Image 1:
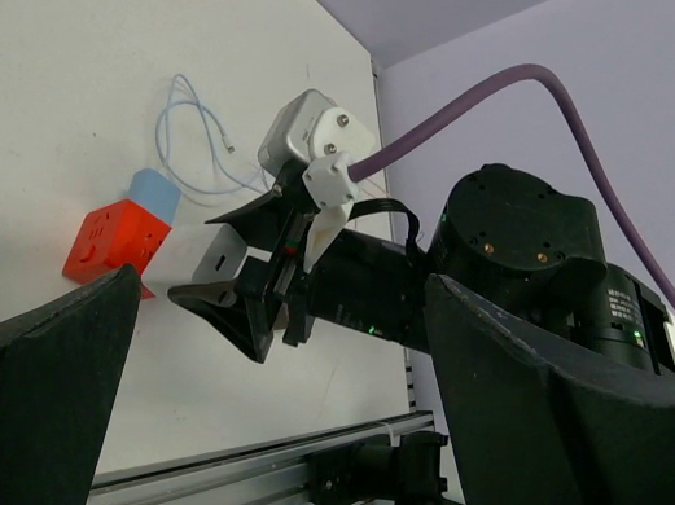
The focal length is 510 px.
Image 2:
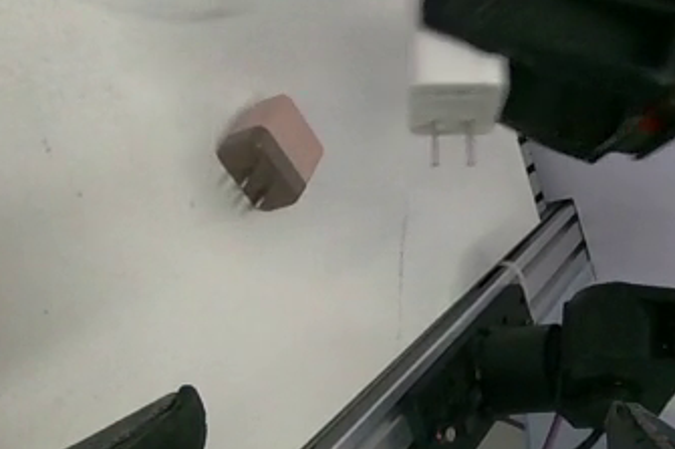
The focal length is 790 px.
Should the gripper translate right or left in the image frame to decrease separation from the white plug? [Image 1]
left

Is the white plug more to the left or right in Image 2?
right

